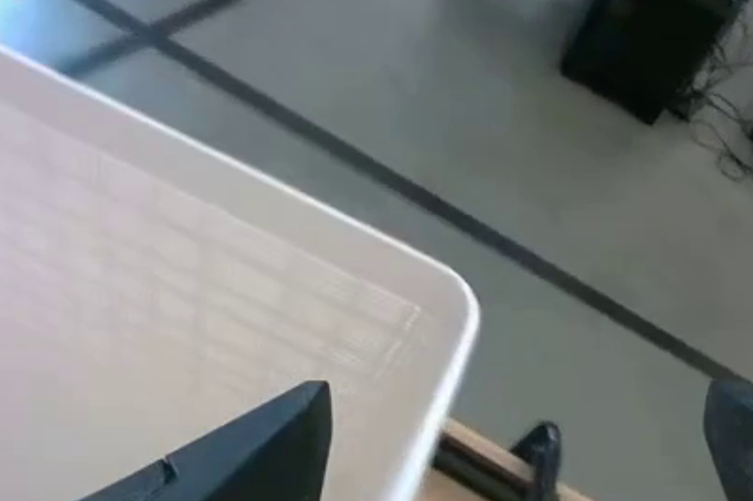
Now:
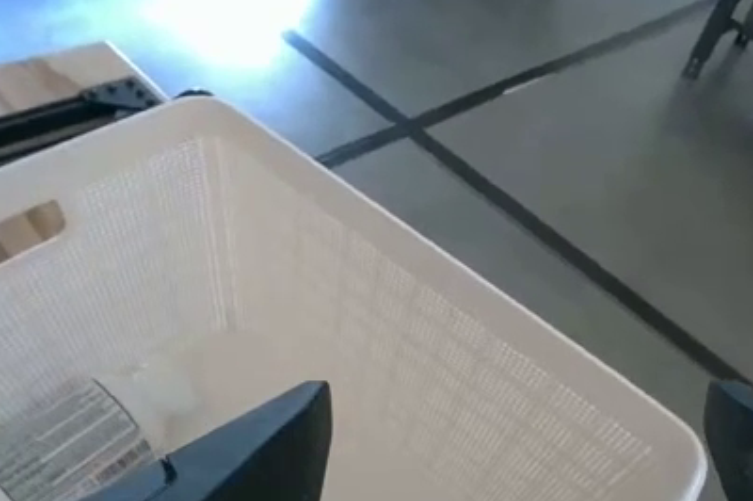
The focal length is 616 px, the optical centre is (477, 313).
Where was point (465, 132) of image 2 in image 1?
[220, 37]
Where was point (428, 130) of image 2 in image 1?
[174, 38]
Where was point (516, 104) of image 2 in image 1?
[274, 3]
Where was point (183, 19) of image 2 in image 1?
out of view
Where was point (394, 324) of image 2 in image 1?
[88, 223]
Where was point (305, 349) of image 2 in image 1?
out of view
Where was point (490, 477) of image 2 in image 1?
[261, 387]
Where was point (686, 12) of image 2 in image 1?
out of view
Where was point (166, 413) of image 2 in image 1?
out of view
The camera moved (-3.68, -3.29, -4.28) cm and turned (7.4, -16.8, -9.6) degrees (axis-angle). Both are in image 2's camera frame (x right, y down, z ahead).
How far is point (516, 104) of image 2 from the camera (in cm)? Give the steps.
Match in image 1: (274, 3)
Lens distortion: small
Without the rotation = (274, 3) rotated by (-7.4, 16.8, 9.6) degrees = (509, 95)
Parallax in y = 95 - 104 = -9 px, too small to triangulate
Depth by eye ≈ 256.4 cm
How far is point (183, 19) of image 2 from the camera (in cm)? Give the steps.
Match in image 1: out of view, so can't triangulate
Depth by eye ≈ 247.2 cm
